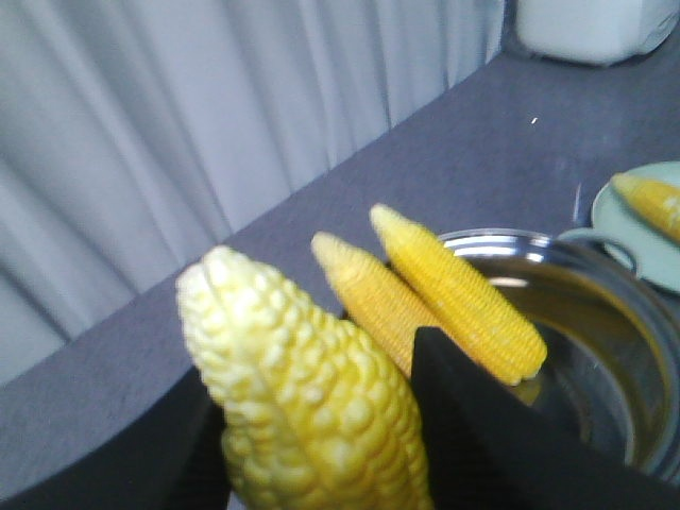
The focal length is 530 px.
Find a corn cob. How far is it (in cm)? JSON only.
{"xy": [378, 302], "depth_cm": 37.8}
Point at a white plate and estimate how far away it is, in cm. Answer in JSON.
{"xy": [614, 220], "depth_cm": 58.7}
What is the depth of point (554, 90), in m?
0.824
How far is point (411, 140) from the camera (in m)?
0.804
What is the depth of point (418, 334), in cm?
11.1
